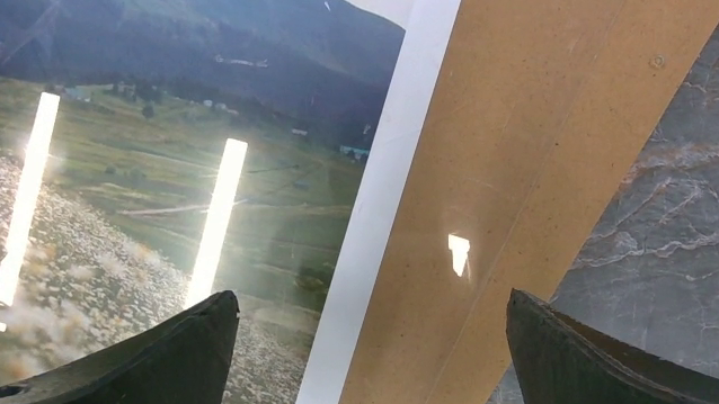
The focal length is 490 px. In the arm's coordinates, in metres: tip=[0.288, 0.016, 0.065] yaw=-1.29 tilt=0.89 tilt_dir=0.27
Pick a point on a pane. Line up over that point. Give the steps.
Pane: at (139, 108)
Going straight down, the gripper lands at: (369, 289)
Error right in the image ≈ -0.089 m
Error up in the image ≈ 0.069 m
Image right, in the arm's axes = (cos(yaw), sin(yaw)) = (cos(-1.29), sin(-1.29)) = (0.277, -0.961)
Image up, in the arm's axes = (-sin(yaw), cos(yaw)) = (0.961, 0.277)
Move = error right × image right + error up × image up = -0.089 × (0.277, -0.961) + 0.069 × (0.961, 0.277) = (0.042, 0.105) m
New position = tip + move = (0.288, 0.016) + (0.042, 0.105) = (0.330, 0.121) m
Length of the move = √(0.042² + 0.105²) = 0.113 m
Lined up before the move (within 0.02 m)? 0.113 ≥ 0.02, so no
